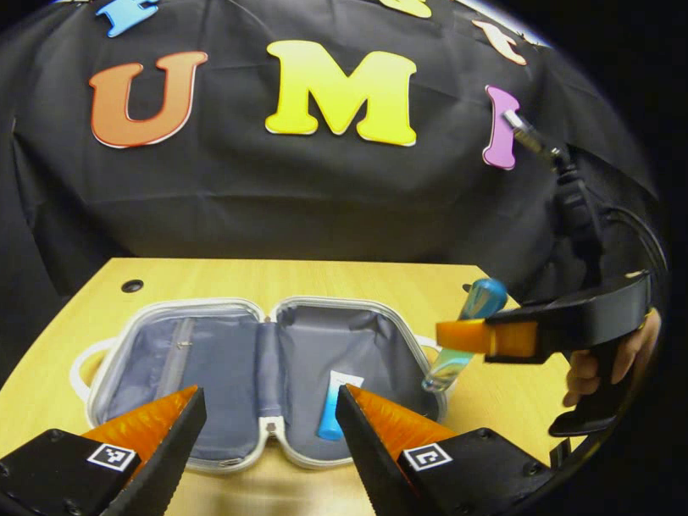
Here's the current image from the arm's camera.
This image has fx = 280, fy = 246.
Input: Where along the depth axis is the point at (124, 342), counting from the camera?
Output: 23.5 centimetres.
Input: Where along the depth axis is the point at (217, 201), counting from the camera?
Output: 53.4 centimetres.
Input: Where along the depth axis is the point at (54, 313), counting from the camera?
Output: 38.7 centimetres.
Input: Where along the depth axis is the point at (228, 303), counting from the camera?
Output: 36.4 centimetres.
